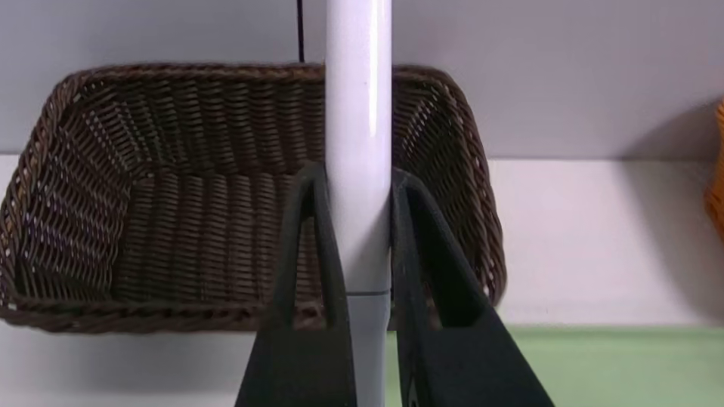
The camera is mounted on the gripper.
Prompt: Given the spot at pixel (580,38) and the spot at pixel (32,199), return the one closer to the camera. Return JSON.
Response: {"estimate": "spot at pixel (32,199)"}

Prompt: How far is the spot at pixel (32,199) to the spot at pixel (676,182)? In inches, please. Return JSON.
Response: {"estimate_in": 20.4}

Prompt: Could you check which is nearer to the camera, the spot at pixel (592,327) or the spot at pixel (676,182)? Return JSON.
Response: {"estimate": "spot at pixel (592,327)"}

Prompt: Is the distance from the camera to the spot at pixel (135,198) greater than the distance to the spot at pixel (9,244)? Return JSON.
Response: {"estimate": true}

